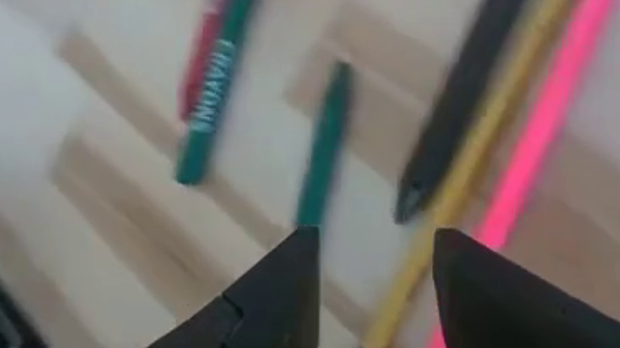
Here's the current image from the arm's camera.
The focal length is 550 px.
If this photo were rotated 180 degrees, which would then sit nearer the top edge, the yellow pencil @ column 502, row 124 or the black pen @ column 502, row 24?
the yellow pencil

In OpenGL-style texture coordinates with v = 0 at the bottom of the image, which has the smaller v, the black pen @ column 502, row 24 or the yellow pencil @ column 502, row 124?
the yellow pencil

